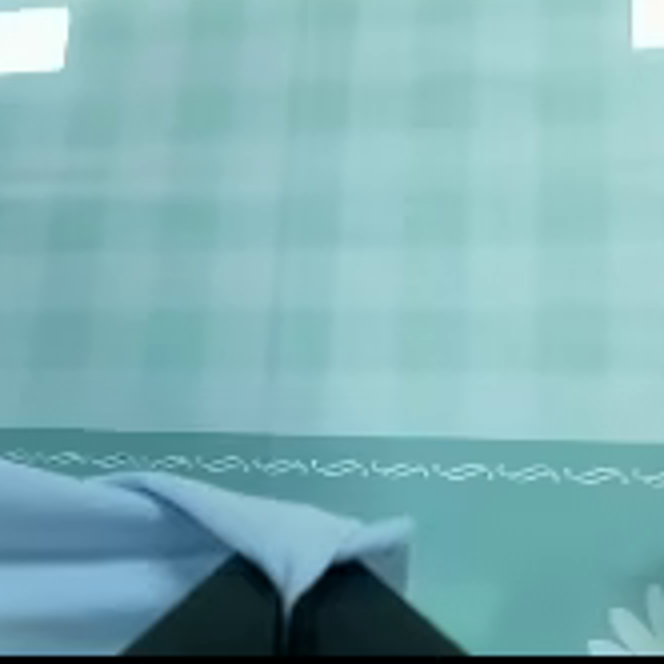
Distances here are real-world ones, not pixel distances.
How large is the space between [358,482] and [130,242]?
0.23m

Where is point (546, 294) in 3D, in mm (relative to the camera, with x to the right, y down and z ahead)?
(127, -22, 555)

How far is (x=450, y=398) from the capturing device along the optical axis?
539 millimetres

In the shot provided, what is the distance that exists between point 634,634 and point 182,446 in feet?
0.90

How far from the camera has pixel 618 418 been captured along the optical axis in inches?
20.62

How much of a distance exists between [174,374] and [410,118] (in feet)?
0.74

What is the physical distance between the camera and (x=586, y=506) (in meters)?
0.50

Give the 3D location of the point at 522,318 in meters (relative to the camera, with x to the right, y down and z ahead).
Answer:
(0.112, -0.008, 0.550)

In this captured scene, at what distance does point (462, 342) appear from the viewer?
0.55 m

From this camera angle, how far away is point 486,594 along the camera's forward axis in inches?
19.58

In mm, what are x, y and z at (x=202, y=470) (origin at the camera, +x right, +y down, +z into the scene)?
(-79, 84, 552)

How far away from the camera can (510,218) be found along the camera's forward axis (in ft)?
1.88

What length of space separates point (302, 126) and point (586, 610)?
1.145 ft

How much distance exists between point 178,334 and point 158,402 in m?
0.05

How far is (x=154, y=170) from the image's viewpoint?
2.046 ft

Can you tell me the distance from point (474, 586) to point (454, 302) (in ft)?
0.55

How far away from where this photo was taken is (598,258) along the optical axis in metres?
0.56

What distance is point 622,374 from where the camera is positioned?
53.3 centimetres
